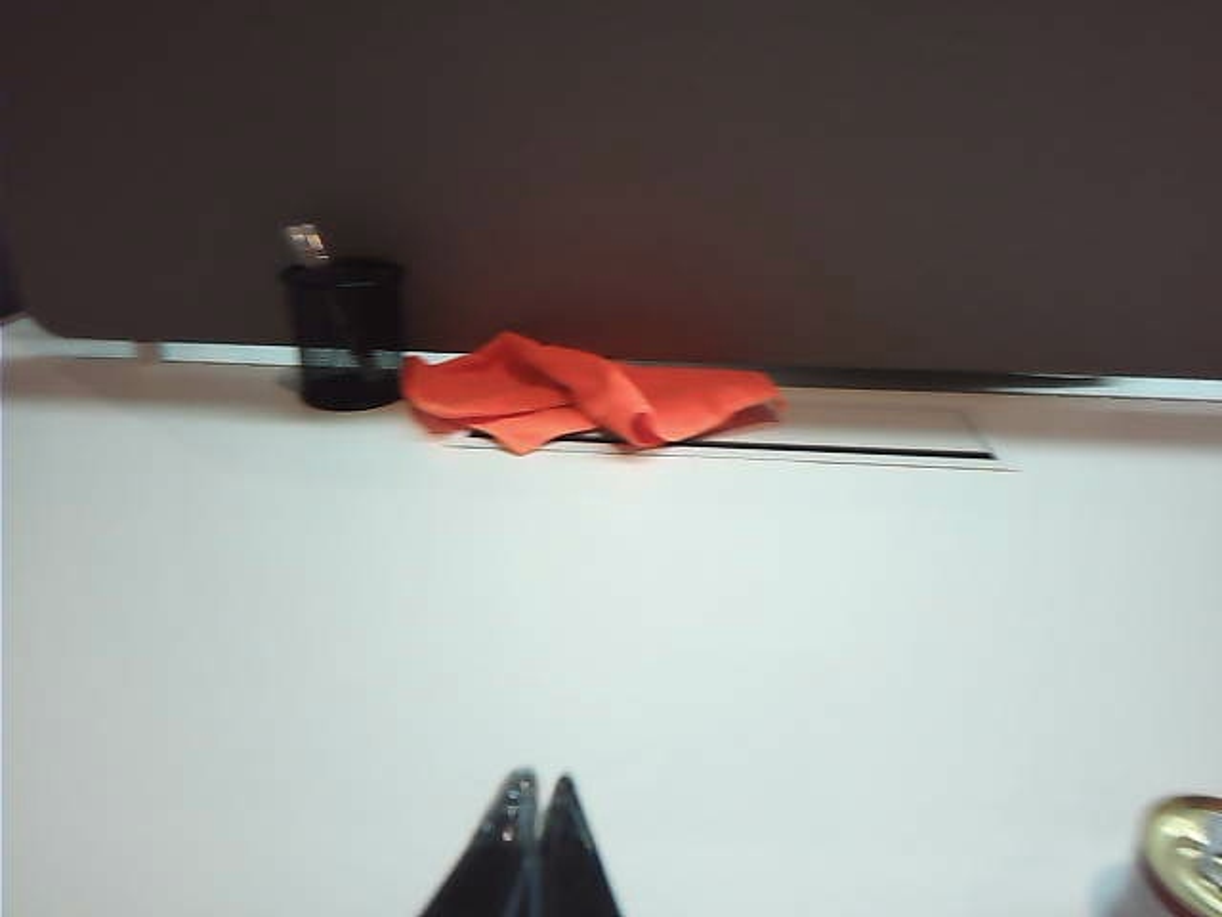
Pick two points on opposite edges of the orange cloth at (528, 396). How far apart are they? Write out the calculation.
Actual size: about 27.5 cm
Opposite edges: (402, 376), (730, 428)
Size in pixels = sqrt((730 - 402)^2 + (428 - 376)^2) = 332 px
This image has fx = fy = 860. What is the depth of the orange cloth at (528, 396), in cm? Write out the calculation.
Distance from the camera = focal length * actual size / size in pixels = 860 * 27.5 / 332 = 71.2 cm
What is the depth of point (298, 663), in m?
0.401
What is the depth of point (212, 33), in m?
0.656
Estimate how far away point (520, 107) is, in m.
0.666
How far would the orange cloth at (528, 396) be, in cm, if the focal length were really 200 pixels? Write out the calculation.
Distance from the camera = focal length * actual size / size in pixels = 200 * 27.5 / 332 = 16.6 cm
